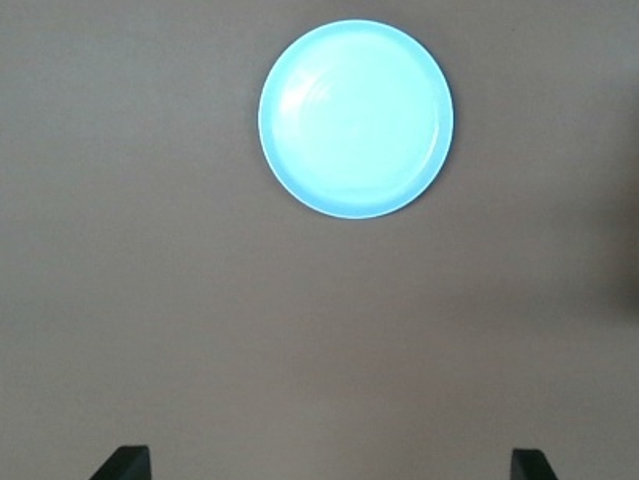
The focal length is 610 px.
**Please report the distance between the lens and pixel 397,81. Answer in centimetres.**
About 57.8 cm from the camera.

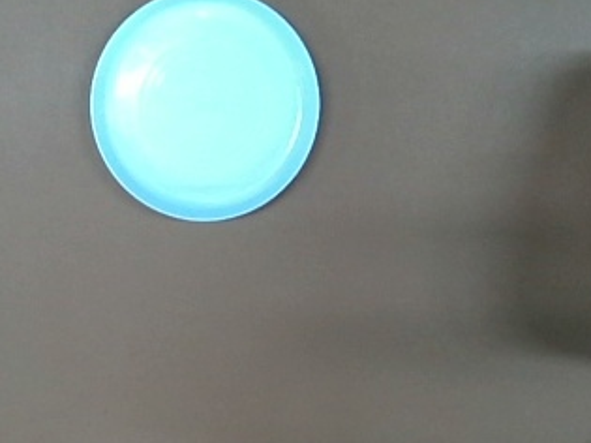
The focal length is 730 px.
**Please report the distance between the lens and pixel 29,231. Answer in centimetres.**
About 60.6 cm from the camera.

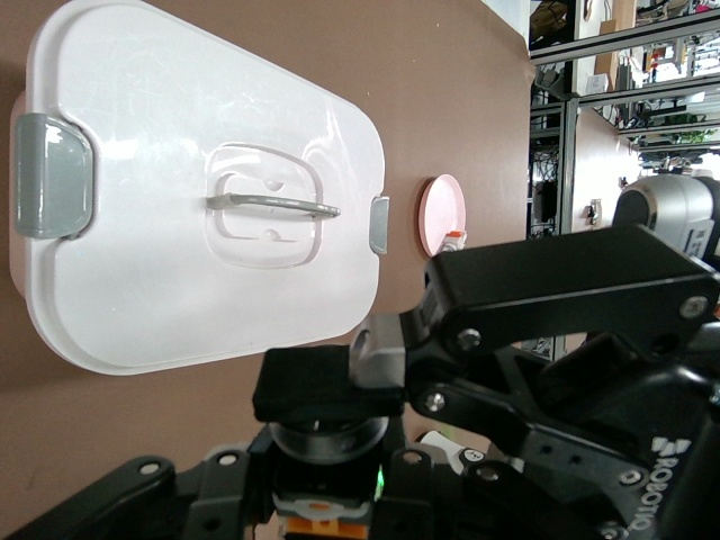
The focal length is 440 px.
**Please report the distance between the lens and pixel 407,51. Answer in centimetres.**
About 77.1 cm from the camera.

